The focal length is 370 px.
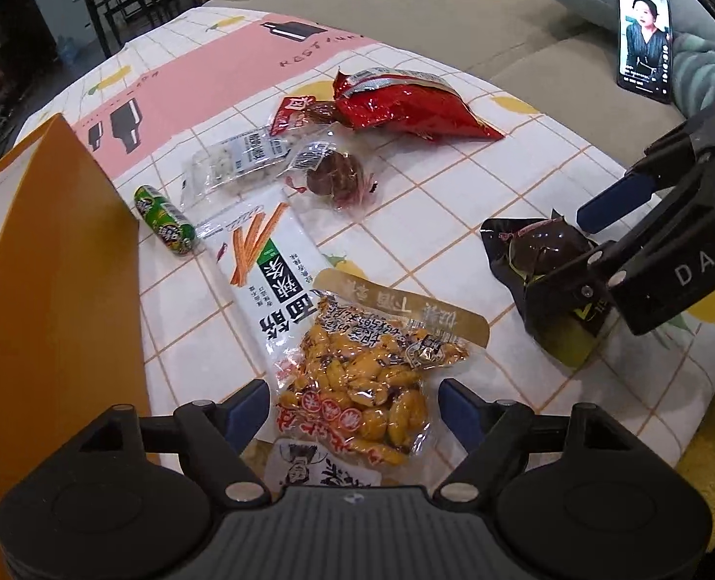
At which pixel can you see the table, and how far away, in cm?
(450, 207), 21.3 cm

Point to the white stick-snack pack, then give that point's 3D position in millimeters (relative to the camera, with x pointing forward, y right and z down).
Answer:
(273, 266), at (191, -44, -13)

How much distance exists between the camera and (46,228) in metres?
0.12

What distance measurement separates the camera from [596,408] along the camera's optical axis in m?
0.08

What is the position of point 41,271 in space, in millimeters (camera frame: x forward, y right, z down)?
(113, -135, -9)

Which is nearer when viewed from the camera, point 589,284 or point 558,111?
point 589,284

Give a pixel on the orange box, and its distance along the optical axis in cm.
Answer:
(58, 276), 12.5 cm

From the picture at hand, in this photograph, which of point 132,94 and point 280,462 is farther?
point 132,94

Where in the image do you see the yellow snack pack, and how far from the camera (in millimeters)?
(376, 369), 142 millimeters

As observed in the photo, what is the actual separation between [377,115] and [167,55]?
518 millimetres

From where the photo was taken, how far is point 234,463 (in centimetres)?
6.9

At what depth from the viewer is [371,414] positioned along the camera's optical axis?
13.2 cm

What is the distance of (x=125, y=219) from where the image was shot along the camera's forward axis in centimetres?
22.2

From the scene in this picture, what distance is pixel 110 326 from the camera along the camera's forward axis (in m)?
0.16

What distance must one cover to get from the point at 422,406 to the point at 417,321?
1.46 inches

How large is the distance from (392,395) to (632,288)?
9.4 cm

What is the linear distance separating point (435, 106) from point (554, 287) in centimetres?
14.9

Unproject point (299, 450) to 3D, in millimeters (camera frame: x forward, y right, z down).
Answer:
(135, -23, 64)

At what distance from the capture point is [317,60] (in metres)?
0.34

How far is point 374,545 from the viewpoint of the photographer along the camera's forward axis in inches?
1.79
